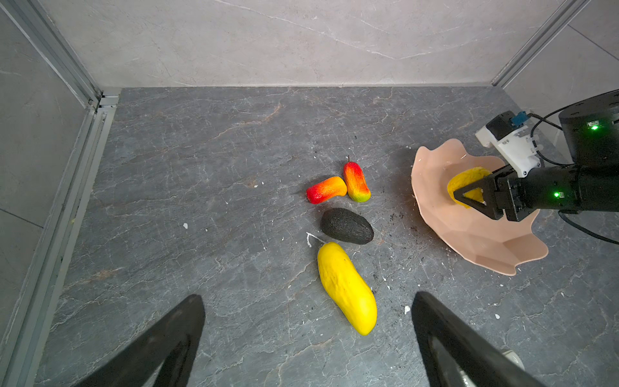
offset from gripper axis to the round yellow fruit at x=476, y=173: 30cm to the right, 7cm down
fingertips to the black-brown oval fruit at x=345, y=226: 27cm
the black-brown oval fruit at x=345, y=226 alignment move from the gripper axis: 6cm to the right, 13cm down
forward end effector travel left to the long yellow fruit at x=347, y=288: 15cm
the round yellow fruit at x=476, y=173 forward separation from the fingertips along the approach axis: 29cm
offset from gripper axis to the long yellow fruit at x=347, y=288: 6cm to the right, 17cm down
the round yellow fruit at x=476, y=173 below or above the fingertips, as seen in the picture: above
